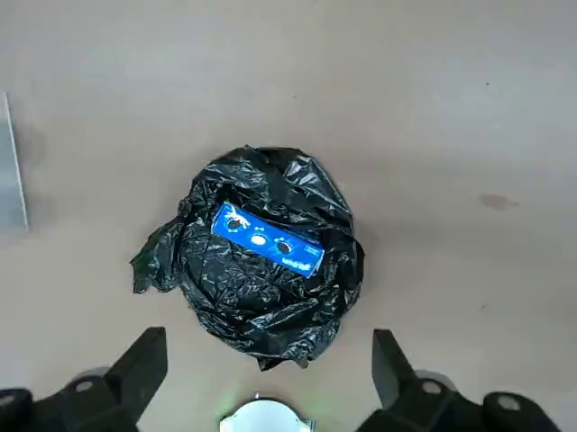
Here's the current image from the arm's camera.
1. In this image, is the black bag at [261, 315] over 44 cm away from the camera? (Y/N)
Y
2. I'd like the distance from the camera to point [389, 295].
64.9 cm
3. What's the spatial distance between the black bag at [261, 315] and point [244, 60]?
43.1 cm
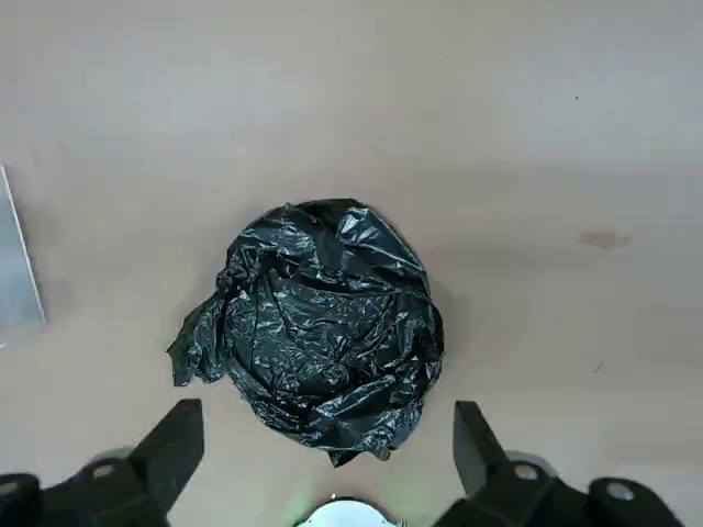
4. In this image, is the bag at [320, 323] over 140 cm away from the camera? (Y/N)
N
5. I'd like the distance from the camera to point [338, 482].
71.8 cm
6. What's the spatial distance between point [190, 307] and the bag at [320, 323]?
19.2 cm
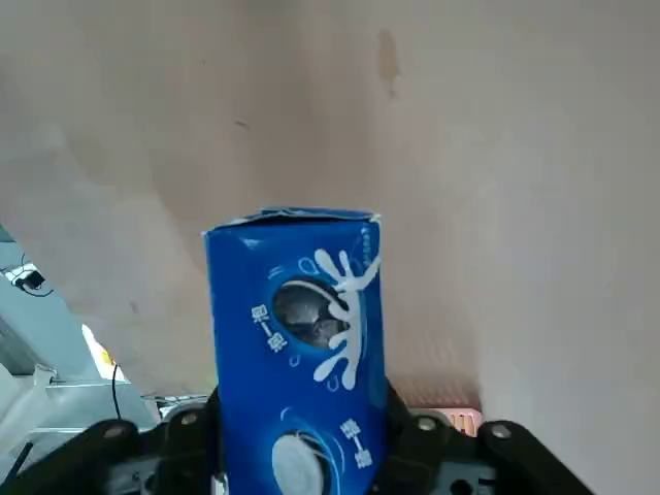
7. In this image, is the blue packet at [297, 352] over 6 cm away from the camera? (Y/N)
Y
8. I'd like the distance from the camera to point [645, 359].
64.2 cm
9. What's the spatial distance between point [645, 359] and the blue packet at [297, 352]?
76.1 cm
